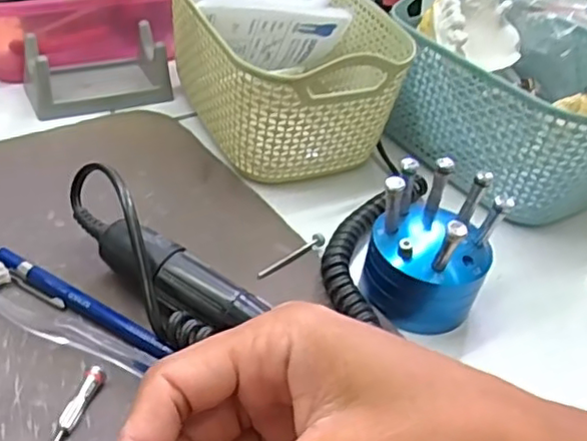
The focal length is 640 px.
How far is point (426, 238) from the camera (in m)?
0.289
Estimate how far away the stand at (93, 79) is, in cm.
45.3
